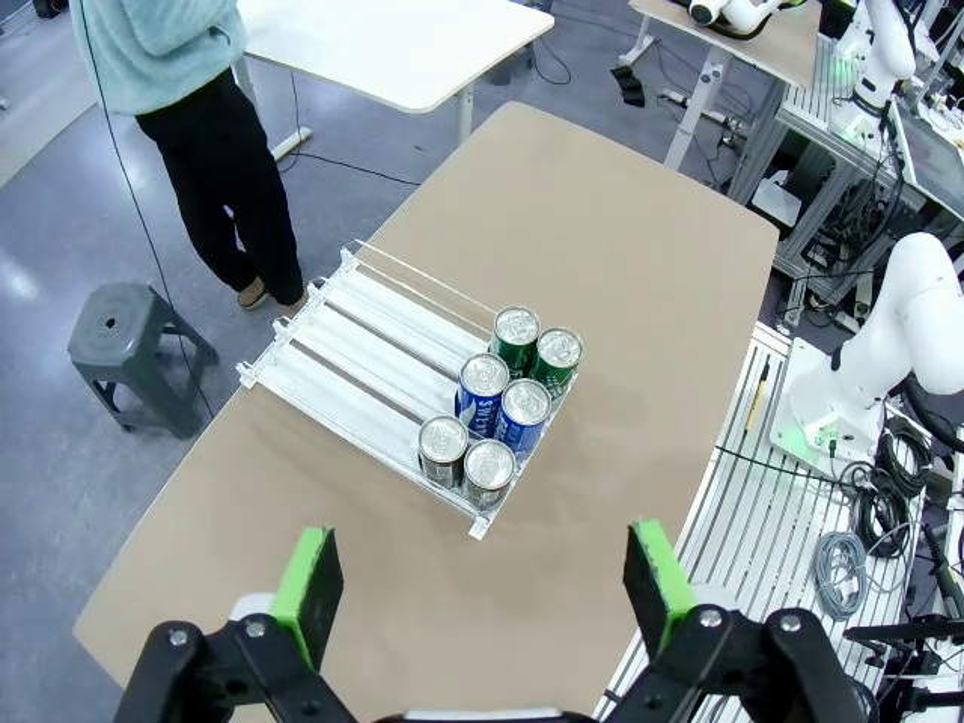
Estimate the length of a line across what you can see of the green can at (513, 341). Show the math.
Real size ≈ 4.8 cm
Opposite edges: (493, 337), (535, 347)
Size in pixels = sqrt((535 - 493)^2 + (347 - 337)^2) = 43 px
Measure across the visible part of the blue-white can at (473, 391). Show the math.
Real size ≈ 4.5 cm
Opposite edges: (458, 387), (500, 399)
Size in pixels = sqrt((500 - 458)^2 + (399 - 387)^2) = 44 px
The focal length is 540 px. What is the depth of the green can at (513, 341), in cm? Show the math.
Distance = focal length * real size / size in pixels = 540 * 4.8 / 43 = 60.3 cm
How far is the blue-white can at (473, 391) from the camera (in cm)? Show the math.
Distance = focal length * real size / size in pixels = 540 * 4.5 / 44 = 55.2 cm
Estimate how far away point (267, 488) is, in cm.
62.5
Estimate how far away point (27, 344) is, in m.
1.62
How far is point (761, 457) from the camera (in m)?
0.84
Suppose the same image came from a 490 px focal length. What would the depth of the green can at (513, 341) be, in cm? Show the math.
Distance = focal length * real size / size in pixels = 490 * 4.8 / 43 = 54.7 cm
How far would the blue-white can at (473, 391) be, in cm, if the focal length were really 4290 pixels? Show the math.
Distance = focal length * real size / size in pixels = 4290 * 4.5 / 44 = 438.8 cm
